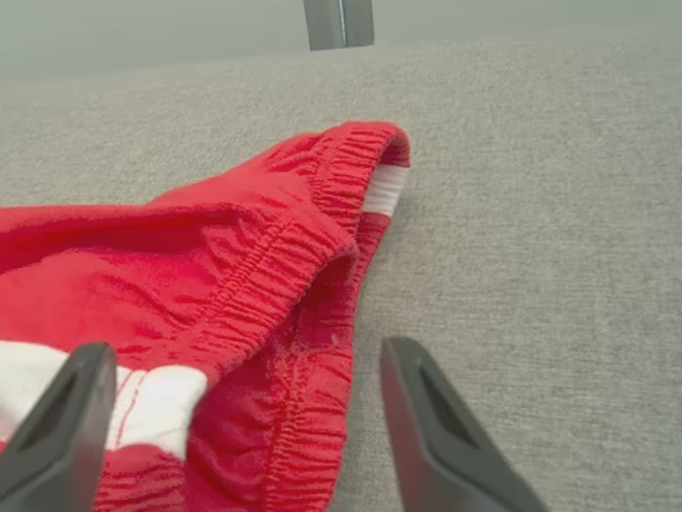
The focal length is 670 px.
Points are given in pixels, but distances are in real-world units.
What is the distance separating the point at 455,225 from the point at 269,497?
0.134m

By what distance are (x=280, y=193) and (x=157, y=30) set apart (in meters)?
0.643

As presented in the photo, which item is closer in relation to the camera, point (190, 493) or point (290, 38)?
point (190, 493)

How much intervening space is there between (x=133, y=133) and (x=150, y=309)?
0.206 m

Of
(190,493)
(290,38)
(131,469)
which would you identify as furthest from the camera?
(290,38)

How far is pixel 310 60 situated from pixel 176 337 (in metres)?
0.293

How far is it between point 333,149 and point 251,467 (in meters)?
0.116

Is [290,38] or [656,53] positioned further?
[290,38]

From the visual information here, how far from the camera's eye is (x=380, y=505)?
0.171m

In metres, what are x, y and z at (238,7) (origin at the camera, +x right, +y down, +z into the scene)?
(-0.112, -0.269, 0.740)

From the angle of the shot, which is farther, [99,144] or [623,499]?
[99,144]

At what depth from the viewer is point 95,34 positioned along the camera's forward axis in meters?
0.773

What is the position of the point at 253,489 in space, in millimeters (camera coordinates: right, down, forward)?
(-19, 53, 148)

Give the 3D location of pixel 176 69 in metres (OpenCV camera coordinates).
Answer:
(-0.108, -0.123, 0.440)

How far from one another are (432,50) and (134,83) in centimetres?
18.4

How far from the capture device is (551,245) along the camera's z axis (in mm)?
239

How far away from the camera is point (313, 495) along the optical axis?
0.497 feet

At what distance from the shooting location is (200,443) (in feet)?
0.478

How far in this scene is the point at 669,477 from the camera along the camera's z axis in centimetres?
17.2

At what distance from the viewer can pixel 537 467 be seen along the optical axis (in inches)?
6.93

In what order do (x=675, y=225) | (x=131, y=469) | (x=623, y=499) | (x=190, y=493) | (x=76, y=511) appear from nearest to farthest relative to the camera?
(x=76, y=511)
(x=131, y=469)
(x=190, y=493)
(x=623, y=499)
(x=675, y=225)

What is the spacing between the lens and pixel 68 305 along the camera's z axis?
0.171 metres

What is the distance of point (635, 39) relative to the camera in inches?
14.70
